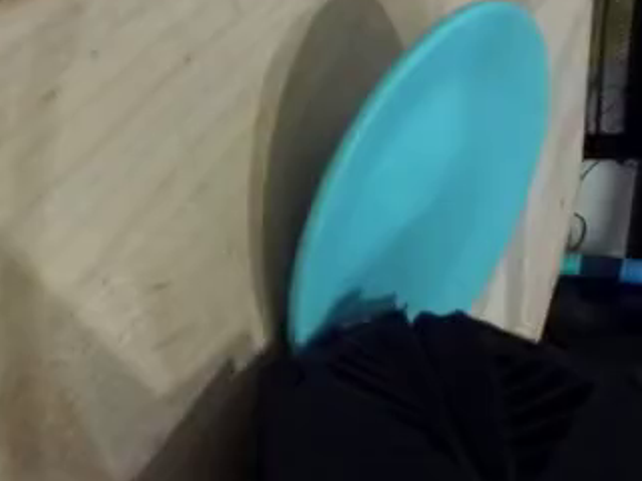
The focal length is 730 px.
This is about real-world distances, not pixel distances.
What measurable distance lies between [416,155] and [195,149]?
7.4 cm

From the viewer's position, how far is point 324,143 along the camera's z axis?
0.563 feet

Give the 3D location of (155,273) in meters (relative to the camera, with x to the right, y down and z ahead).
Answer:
(-0.029, 0.006, 0.125)

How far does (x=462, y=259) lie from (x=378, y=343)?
0.053 metres

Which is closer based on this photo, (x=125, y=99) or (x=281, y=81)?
(x=125, y=99)

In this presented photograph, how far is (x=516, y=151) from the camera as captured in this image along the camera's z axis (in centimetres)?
21.2

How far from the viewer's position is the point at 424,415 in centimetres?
15.2

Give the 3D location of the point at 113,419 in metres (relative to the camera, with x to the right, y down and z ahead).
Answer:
(-0.035, 0.030, 0.118)

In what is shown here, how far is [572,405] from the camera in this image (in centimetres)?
16.1

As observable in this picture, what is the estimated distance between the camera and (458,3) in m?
0.295

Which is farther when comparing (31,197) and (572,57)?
(572,57)

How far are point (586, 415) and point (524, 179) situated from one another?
0.275ft

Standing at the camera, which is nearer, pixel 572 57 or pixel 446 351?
pixel 446 351

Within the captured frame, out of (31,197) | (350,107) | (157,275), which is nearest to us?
(31,197)

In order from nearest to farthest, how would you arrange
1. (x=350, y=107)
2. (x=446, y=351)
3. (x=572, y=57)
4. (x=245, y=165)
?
(x=245, y=165) < (x=446, y=351) < (x=350, y=107) < (x=572, y=57)

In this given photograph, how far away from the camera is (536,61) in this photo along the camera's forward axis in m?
0.202

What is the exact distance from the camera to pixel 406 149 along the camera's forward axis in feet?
0.617

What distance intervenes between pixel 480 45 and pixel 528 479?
10.4 centimetres

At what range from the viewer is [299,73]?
0.171m

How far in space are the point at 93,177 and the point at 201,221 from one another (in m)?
0.032

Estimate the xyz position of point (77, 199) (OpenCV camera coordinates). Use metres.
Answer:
(-0.036, -0.006, 0.105)

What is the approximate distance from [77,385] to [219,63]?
0.066 meters

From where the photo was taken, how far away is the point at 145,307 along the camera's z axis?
0.404ft
